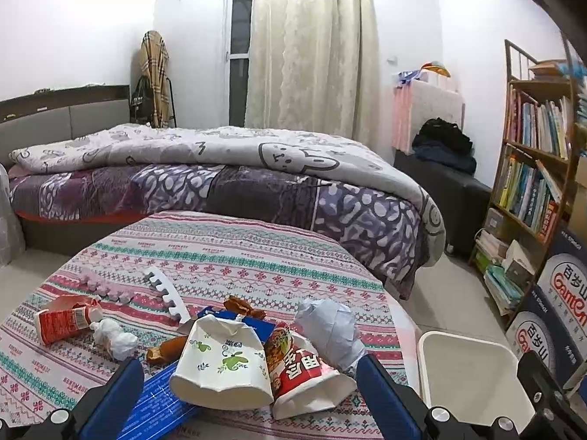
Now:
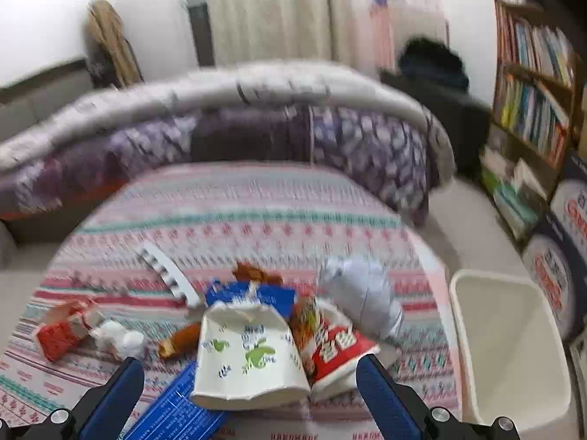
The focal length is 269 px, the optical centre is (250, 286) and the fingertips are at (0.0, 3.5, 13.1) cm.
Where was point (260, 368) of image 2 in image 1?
[233, 371]
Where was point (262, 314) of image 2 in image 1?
[242, 331]
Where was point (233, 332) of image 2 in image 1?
[216, 340]
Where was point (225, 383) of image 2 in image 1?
[201, 375]
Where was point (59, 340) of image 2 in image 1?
[58, 325]
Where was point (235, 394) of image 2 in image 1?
[208, 384]
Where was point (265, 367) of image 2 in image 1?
[237, 370]
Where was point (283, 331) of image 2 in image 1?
[258, 350]
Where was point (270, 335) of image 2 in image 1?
[246, 350]
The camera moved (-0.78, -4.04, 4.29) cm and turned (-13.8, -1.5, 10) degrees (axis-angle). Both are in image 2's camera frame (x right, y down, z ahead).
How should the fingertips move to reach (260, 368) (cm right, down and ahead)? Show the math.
Match in image 1: (233, 371)
Lens distortion: small
Without the rotation = (233, 371) rotated by (13.8, 1.5, -10) degrees = (249, 305)
Shift in y = 305 - 368 = -63 px
Pixels from centre = 305 - 286 = 19 px
Depth = (focal length * move down - pixels from centre * move ahead) / shift = (269 * (-4.04) - 19 * 4.29) / (-63) = (-1086.76 - 81.51) / (-63) = -1168.27 / (-63) = 18.5 cm
Right of the camera: about 0.7 cm
Down from the camera: about 5.9 cm
From the fingertips = (right, down, depth) - fingertips = (0.7, 5.9, 18.5) - (0.0, 3.5, 13.1) = (0.7, 2.4, 5.4) cm
Between the fingers? no
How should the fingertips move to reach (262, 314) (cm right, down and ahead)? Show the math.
Match in image 1: (242, 331)
Lens distortion: small
Without the rotation = (242, 331) rotated by (13.8, 1.5, -10) degrees = (251, 266)
Shift in y = 266 - 314 = -48 px
Pixels from centre = 266 - 286 = -20 px
Depth = (focal length * move down - pixels from centre * move ahead) / shift = (269 * (-4.04) - (-20) * 4.29) / (-48) = (-1086.76 - (-85.8)) / (-48) = -1000.96 / (-48) = 20.9 cm
Right of the camera = (x - centre x) * depth / focal length = (262 - 250) * 20.9 / 269 = 0.9 cm
Down from the camera = (y - centre y) * depth / focal length = (314 - 286) * 20.9 / 269 = 2.2 cm
From the fingertips = (right, down, depth) - fingertips = (0.9, 2.2, 20.9) - (0.0, 3.5, 13.1) = (0.9, -1.3, 7.8) cm
Between the fingers? no
